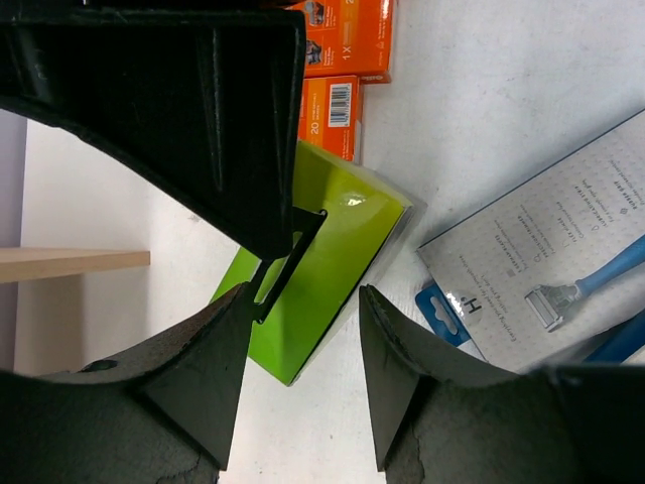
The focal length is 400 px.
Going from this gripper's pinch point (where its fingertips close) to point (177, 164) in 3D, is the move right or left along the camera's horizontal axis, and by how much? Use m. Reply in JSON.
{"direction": "left", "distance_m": 0.036}

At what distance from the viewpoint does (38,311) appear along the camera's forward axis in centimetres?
48.5

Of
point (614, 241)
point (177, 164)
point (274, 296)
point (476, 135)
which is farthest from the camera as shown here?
point (476, 135)

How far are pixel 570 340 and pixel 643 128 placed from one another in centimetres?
14.4

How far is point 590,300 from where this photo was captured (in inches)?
10.31

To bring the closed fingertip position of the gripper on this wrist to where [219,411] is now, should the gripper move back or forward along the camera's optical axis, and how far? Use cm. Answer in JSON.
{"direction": "back", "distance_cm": 4.7}

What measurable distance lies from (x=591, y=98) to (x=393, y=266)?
0.192 m

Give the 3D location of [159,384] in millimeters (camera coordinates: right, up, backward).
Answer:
(-26, -23, -65)

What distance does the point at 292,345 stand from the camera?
0.171 meters

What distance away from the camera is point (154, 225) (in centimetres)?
42.0

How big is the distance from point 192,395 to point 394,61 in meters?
0.324

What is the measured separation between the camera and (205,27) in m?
0.097

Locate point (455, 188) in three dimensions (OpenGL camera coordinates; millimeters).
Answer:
(109, 47, -320)

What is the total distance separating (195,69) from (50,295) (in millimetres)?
483

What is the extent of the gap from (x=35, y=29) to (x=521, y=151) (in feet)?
1.013

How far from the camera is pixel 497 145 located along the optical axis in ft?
1.013

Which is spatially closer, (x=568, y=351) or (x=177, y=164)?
(x=177, y=164)

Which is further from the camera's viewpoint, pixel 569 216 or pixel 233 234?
pixel 569 216

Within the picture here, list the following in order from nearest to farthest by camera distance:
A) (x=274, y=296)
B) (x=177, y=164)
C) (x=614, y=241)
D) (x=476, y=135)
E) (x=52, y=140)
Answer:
(x=177, y=164)
(x=274, y=296)
(x=614, y=241)
(x=476, y=135)
(x=52, y=140)

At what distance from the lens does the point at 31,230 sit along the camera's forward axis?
0.484 metres

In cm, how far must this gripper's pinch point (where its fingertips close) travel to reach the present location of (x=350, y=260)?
2.3

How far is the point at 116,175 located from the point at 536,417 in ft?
1.566

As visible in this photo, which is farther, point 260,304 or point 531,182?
point 531,182

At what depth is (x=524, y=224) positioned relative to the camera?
274 mm

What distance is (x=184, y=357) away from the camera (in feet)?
0.265

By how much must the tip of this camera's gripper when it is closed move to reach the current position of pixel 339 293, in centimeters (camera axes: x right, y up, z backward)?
(1.3, -0.2, -1.3)

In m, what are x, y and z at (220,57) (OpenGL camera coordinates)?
(-0.026, 0.050, -0.104)
